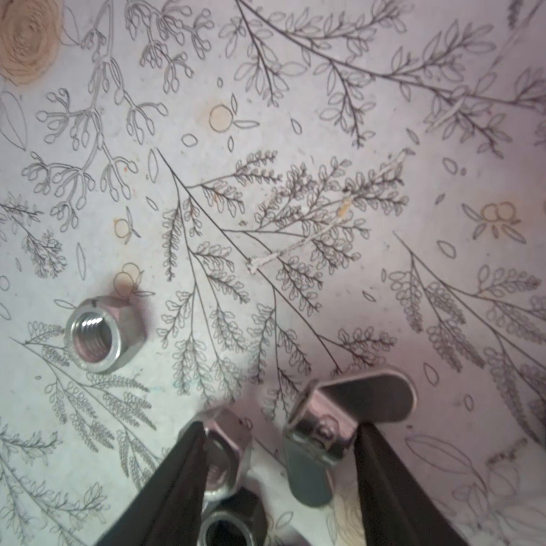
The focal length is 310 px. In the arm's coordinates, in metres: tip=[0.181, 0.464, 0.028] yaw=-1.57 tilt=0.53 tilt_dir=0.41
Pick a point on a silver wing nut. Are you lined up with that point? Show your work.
Silver wing nut: at (326, 435)
Spot straight below the gripper: (286, 420)
Error right in the picture ≈ 0.015 m
Error up in the picture ≈ 0.004 m
Picture right, in the arm's axes = (cos(yaw), sin(yaw)) = (cos(-1.57), sin(-1.57)) = (0.001, -1.000)
Picture up, in the arm's axes = (-sin(yaw), cos(yaw)) = (1.000, 0.001)
Move = error right × picture right + error up × picture up = 0.015 × (0.001, -1.000) + 0.004 × (1.000, 0.001) = (0.004, -0.015) m
Goal = tip + move = (0.181, 0.464) + (0.004, -0.015) = (0.185, 0.449) m
Distance to move = √(0.004² + (-0.015)²) = 0.016 m
Lined up (within 0.02 m)? 0.016 < 0.02, so yes
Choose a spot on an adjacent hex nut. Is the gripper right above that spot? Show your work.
Adjacent hex nut: at (228, 437)
Spot straight below the gripper: (286, 420)
Error right in the picture ≈ -0.017 m
Error up in the picture ≈ -0.003 m
Picture right, in the arm's axes = (cos(yaw), sin(yaw)) = (cos(-1.57), sin(-1.57)) = (0.001, -1.000)
Picture up, in the arm's axes = (-sin(yaw), cos(yaw)) = (1.000, 0.001)
Move = error right × picture right + error up × picture up = -0.017 × (0.001, -1.000) + (-0.003) × (1.000, 0.001) = (-0.003, 0.017) m
Goal = tip + move = (0.181, 0.464) + (-0.003, 0.017) = (0.178, 0.481) m
Distance to move = √((-0.003)² + 0.017²) = 0.017 m
Lined up (within 0.02 m)? 0.017 < 0.02, so yes
